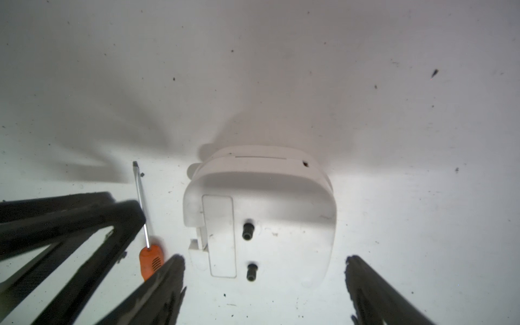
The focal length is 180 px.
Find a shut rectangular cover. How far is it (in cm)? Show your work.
Location: (219, 236)
Endpoints: (206, 237), (234, 235)
Size in pixels = sqrt((234 - 206)^2 + (237 - 235)^2) = 28 px
True size ≈ 1.7 cm
Distance = focal length * true size / size in pixels = 180 * 1.7 / 28 = 10.9 cm
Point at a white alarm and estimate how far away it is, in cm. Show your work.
Location: (259, 202)
Endpoints: (183, 209), (336, 219)
Size in pixels = sqrt((336 - 183)^2 + (219 - 209)^2) = 153 px
True size ≈ 8.8 cm
Distance = focal length * true size / size in pixels = 180 * 8.8 / 153 = 10.4 cm
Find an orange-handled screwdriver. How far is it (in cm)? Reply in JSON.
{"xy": [150, 262], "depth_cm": 15.7}
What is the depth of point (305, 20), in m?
0.102
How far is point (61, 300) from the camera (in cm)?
7.5
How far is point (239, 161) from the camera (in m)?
0.105
